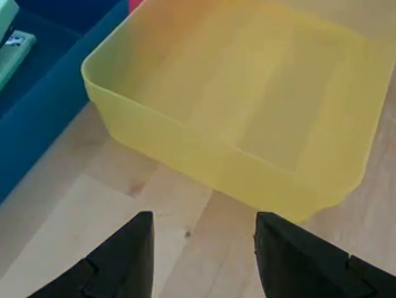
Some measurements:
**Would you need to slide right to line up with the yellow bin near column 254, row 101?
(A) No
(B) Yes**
(B) Yes

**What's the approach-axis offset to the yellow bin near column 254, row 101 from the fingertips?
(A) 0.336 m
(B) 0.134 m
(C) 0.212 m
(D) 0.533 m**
(C) 0.212 m

